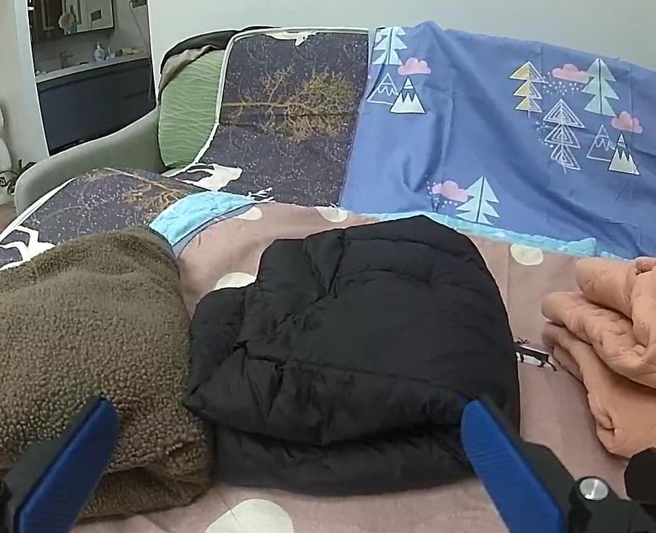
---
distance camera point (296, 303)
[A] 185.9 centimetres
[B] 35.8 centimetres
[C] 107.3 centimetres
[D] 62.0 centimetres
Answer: [B]
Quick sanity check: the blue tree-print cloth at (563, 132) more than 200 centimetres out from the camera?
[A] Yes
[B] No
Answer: [B]
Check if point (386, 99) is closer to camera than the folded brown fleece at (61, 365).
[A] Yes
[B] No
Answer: [B]
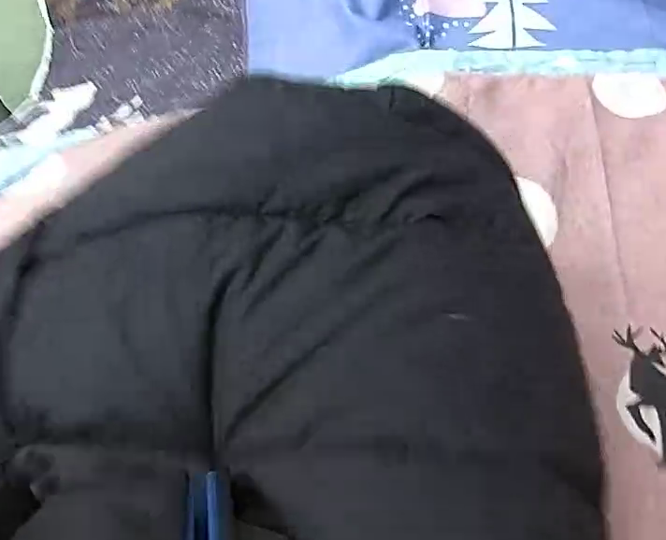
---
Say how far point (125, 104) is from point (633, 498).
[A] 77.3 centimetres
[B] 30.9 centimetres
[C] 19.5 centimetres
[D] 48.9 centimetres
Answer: [A]
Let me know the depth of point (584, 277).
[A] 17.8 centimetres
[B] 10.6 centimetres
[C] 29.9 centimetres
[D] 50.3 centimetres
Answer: [C]
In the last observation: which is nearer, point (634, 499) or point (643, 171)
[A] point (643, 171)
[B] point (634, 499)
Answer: [B]
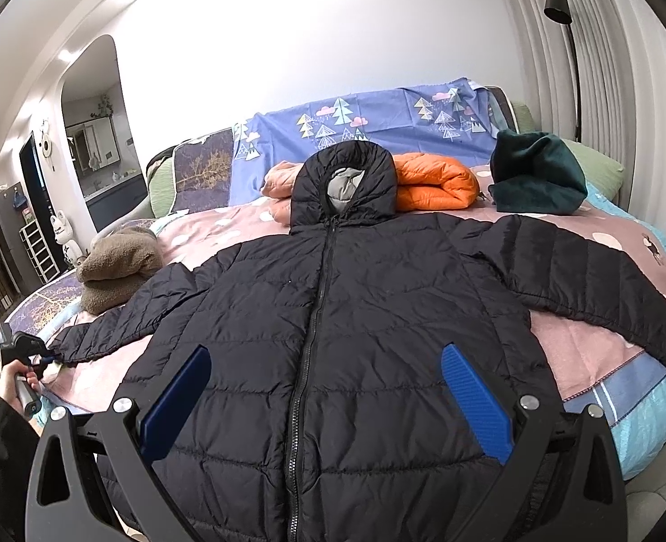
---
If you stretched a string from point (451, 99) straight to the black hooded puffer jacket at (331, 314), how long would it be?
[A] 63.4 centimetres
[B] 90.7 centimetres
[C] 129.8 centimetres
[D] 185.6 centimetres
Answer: [C]
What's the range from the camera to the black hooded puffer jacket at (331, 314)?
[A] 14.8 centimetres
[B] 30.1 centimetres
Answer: [B]
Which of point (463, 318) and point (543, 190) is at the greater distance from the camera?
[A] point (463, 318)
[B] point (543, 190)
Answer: [B]
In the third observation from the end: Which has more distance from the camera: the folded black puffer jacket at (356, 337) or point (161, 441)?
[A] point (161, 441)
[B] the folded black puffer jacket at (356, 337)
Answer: [B]
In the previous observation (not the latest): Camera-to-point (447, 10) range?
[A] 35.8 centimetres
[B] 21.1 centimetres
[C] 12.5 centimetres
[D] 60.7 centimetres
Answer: [D]
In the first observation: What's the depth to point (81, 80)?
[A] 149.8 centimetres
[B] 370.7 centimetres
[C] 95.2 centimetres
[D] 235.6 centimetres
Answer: [D]
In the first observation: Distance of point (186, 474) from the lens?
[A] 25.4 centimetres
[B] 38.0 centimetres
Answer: [A]
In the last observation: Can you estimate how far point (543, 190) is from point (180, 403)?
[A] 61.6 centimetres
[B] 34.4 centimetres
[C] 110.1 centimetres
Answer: [A]
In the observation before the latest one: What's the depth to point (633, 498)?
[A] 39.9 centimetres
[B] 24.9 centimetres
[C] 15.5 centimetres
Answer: [C]
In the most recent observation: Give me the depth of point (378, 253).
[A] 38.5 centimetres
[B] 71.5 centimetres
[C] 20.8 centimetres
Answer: [A]
